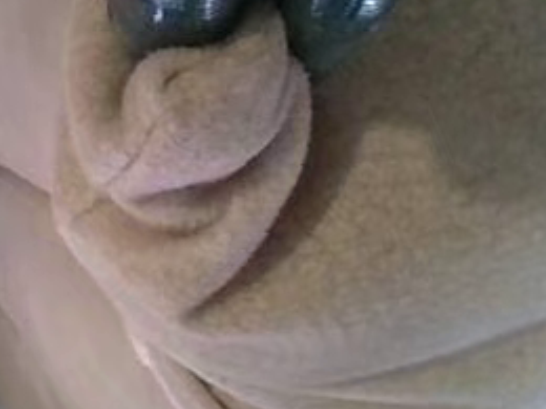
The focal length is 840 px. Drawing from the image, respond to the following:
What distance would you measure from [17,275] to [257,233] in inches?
36.68

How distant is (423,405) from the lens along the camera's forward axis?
140 millimetres

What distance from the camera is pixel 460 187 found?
106 mm

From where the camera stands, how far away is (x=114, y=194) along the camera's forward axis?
9.0 cm

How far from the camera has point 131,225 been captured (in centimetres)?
9.7

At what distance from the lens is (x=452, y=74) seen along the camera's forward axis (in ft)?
0.341

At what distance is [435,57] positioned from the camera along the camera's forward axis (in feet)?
0.342

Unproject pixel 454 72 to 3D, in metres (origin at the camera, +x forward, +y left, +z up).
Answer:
(0.104, -0.022, 0.016)

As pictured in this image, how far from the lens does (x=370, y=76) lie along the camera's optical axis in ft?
0.346

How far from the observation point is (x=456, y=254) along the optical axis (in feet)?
0.356

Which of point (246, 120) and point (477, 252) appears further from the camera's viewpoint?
point (477, 252)

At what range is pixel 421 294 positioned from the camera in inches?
4.34

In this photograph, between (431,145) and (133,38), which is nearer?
(133,38)

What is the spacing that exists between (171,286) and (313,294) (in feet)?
0.063

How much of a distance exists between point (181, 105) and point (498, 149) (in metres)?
0.046

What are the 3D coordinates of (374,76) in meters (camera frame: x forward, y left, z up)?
(0.106, -0.012, 0.016)

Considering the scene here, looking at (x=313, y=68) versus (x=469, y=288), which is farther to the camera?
(x=469, y=288)

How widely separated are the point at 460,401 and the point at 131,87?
81mm

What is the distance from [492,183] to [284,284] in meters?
0.028

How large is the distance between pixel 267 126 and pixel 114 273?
3.3 centimetres

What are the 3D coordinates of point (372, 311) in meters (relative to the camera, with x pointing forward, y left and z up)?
(0.111, -0.012, -0.013)
